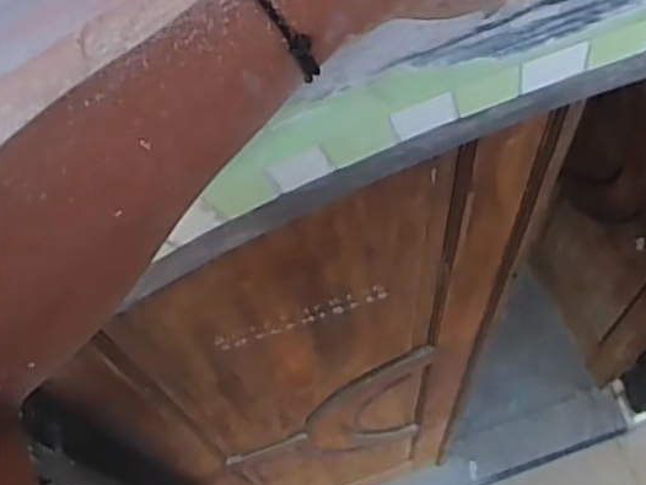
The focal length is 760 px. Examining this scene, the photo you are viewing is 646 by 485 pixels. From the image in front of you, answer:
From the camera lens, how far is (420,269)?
1.058 meters

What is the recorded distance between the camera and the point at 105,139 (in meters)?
0.286

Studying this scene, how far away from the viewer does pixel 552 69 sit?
52.0 cm

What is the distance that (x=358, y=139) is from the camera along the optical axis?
527 millimetres

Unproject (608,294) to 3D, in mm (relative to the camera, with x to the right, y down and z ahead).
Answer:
(952, 172, 2494)

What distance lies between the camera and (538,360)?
274.0 centimetres

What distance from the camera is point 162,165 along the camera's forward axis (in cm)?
29.0

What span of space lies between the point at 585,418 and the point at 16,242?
8.870 ft

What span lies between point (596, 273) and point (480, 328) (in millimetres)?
1353

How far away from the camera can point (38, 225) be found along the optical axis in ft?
0.943

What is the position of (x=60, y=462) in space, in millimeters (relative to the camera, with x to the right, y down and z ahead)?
(-327, 274, 977)

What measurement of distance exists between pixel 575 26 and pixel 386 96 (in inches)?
3.42

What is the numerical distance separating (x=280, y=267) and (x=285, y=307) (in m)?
0.135

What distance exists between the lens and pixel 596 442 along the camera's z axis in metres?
2.668

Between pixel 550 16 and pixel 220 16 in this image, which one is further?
pixel 550 16

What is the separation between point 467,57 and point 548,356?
8.480 ft

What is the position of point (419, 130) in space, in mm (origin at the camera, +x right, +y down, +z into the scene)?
(69, -80, 535)

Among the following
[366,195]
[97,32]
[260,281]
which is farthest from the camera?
[260,281]

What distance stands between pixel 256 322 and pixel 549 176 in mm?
428

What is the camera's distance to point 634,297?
2225 millimetres

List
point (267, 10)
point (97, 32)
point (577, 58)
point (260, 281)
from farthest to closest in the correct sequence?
point (260, 281) → point (577, 58) → point (97, 32) → point (267, 10)

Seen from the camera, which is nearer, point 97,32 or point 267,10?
point 267,10

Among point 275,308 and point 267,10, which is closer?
point 267,10
